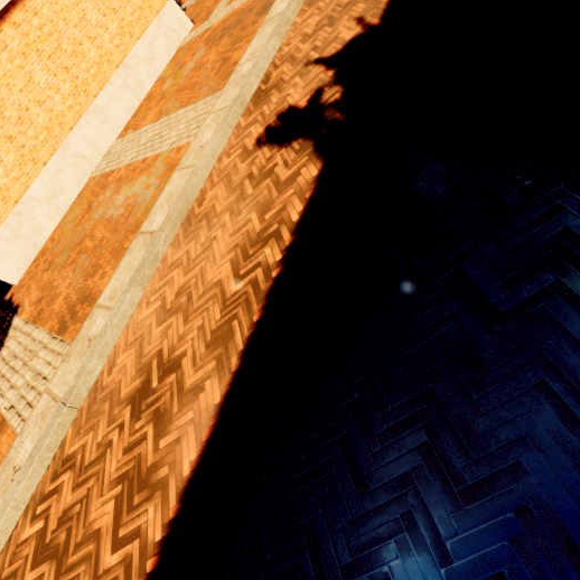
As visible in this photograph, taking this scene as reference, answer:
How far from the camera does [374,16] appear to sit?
4.76 meters

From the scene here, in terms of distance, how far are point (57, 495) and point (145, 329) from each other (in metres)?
1.87

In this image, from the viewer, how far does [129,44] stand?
1029cm

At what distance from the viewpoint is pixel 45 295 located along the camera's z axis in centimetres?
710

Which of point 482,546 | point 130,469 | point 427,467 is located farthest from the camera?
point 130,469

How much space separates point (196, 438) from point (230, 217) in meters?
2.58

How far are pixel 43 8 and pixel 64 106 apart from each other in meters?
2.19

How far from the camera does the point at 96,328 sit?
4.95 meters

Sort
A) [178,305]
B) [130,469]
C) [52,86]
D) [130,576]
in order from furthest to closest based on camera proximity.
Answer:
1. [52,86]
2. [178,305]
3. [130,469]
4. [130,576]

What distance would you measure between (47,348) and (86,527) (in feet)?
10.4

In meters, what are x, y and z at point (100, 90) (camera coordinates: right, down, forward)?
(-5.05, -5.37, 9.86)

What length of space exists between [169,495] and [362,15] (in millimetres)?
6254

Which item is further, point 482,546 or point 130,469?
point 130,469

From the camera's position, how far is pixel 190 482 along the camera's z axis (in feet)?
9.51

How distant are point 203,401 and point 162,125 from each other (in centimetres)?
674

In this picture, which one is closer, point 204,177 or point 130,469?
point 130,469

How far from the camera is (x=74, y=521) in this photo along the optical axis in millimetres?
3552

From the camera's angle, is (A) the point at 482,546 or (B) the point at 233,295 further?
(B) the point at 233,295

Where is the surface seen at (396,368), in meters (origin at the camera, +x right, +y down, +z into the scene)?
(0.70, 0.51, 2.28)

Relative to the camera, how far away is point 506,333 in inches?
78.0

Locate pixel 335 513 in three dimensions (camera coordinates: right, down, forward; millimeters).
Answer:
(274, 1312, 2112)

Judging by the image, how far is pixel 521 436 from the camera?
173 centimetres

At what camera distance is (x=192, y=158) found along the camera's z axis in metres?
5.87
